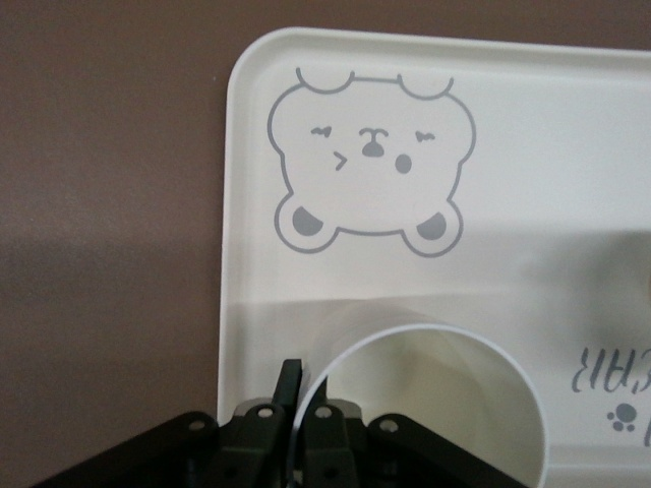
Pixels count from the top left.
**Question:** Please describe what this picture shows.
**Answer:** A black gripper holds the rim of a white cup over a white tray decorated with a grey, upside-down cartoon bear, with a brown surface to the left.

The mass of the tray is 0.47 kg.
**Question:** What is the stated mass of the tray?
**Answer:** 0.47 kg

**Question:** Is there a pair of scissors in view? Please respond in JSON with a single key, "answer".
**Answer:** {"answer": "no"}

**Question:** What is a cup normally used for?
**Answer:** A cup is normally used for holding and drinking beverages.

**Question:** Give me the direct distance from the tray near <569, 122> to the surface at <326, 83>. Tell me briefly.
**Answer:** Somewhere around 126 mm.

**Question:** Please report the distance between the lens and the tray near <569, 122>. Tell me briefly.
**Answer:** Approximately 201 mm.

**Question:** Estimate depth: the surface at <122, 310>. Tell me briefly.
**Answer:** The depth is 193 mm.

